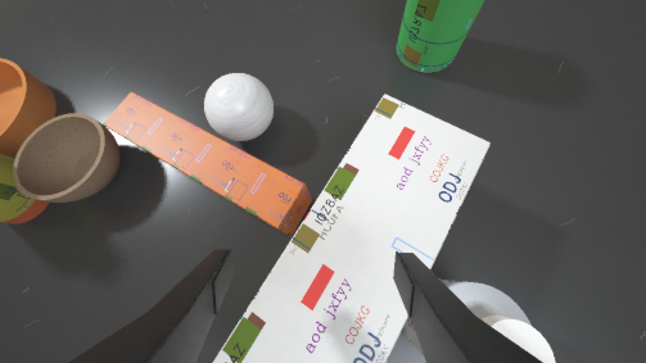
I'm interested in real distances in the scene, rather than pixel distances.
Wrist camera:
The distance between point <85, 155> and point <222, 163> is 19 cm.
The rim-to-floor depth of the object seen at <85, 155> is 4 cm.
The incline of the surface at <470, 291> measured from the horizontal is 56 degrees.
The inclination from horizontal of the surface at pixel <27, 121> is 88 degrees.
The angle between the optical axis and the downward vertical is 17 degrees.
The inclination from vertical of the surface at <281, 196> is 90 degrees.
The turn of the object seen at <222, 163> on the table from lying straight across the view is 29 degrees.
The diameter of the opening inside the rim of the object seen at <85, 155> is 8 cm.
